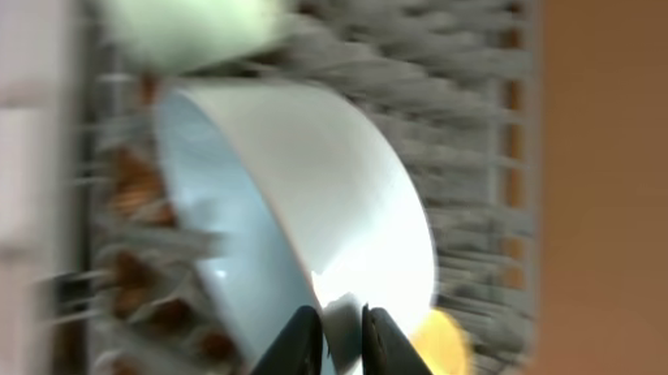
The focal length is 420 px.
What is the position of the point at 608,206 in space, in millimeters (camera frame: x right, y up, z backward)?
(307, -21, -464)

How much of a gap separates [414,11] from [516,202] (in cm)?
25.4

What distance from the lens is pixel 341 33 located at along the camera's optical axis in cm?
33.3

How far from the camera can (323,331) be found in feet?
0.28

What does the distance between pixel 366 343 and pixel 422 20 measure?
1.244 feet

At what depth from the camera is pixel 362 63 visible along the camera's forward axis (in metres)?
0.36

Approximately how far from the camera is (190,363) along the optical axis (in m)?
0.24

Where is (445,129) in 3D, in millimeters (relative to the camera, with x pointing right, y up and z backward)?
(129, 67, -482)

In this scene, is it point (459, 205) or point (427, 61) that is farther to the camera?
point (459, 205)

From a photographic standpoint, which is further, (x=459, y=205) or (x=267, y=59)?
(x=459, y=205)

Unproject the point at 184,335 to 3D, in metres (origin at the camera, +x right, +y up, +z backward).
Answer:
(-0.087, -0.086, -0.250)

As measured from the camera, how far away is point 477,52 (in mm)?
472

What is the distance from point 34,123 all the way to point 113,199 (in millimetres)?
49

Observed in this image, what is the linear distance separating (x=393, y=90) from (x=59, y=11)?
275mm

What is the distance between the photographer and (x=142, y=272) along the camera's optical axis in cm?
23.0

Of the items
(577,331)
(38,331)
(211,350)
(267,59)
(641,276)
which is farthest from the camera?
(577,331)

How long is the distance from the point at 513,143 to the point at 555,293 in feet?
0.63

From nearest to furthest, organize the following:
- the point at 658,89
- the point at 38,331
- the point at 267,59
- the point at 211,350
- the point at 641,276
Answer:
the point at 38,331 → the point at 211,350 → the point at 267,59 → the point at 658,89 → the point at 641,276

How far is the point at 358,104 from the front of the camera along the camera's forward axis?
364 millimetres

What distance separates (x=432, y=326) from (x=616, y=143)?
12.81 inches

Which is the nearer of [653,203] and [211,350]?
[211,350]

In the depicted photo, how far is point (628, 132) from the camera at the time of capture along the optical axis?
44.3 cm

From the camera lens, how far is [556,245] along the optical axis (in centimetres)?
50.3
